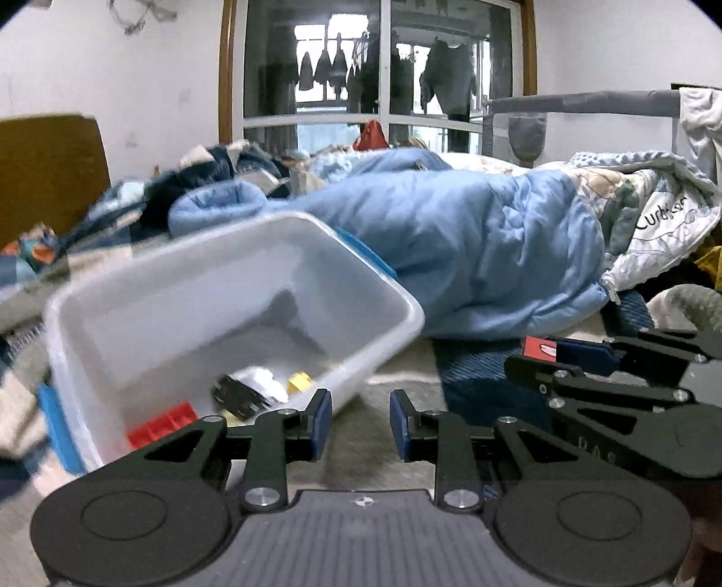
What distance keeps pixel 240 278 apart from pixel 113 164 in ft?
6.200

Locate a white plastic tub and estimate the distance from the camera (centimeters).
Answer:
[379, 294], 30.4 centimeters

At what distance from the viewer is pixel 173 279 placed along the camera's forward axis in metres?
0.265

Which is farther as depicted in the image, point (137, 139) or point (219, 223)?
point (137, 139)

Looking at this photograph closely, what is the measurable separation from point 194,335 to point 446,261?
0.286 metres

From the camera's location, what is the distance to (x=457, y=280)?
0.371 m

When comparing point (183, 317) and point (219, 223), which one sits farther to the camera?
point (219, 223)

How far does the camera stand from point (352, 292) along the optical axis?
1.078ft

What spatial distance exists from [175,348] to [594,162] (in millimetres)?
759

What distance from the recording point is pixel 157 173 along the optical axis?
183.3 centimetres

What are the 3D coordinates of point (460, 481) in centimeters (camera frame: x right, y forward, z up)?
(2.1, 6.5, -3.5)

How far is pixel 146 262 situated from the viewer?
0.234 m

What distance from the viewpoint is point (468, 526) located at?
2.01 inches

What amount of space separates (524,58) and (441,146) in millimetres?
1126

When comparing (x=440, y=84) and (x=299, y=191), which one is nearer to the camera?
(x=299, y=191)

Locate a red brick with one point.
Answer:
[163,422]

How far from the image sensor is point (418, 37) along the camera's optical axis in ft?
6.583

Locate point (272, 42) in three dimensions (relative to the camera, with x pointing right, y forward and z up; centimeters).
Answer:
(-66.5, 181.9, 209.0)

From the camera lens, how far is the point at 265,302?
38.7 centimetres
